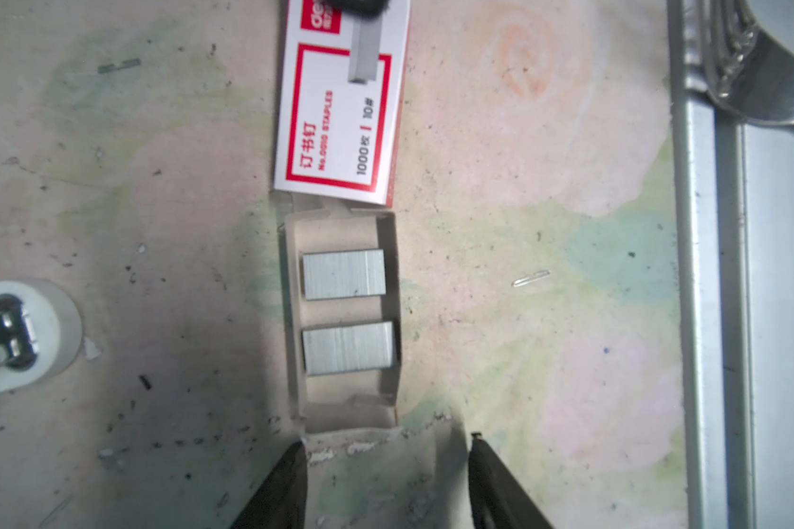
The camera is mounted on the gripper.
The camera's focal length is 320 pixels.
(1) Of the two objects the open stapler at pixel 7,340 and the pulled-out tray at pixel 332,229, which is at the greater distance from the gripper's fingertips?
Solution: open stapler
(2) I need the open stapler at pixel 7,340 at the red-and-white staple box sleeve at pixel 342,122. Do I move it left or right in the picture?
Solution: right
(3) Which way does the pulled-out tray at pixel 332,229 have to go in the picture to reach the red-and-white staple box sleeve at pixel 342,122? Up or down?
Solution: up
